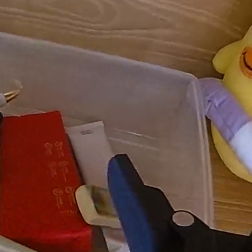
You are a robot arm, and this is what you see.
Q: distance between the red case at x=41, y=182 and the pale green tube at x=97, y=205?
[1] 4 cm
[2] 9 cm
[1] 4 cm
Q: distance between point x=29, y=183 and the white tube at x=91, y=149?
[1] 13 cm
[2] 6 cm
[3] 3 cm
[2] 6 cm
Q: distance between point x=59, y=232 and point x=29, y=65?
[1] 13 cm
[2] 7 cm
[1] 13 cm
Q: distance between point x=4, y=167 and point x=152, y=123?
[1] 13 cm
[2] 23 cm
[1] 13 cm
